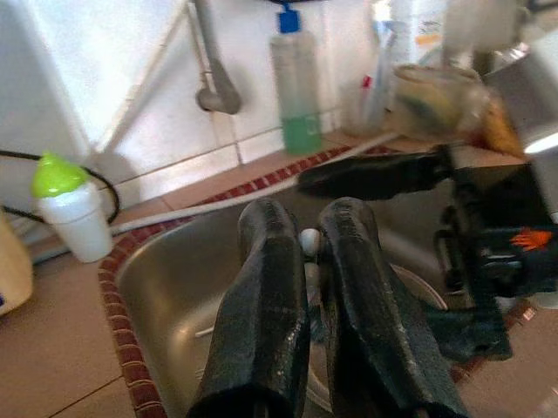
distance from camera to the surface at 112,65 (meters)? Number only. 0.412
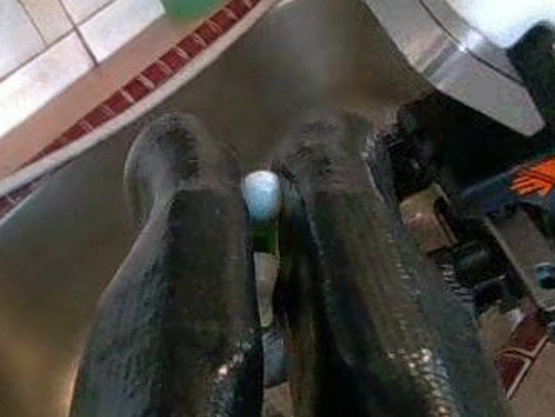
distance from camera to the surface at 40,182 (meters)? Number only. 0.443
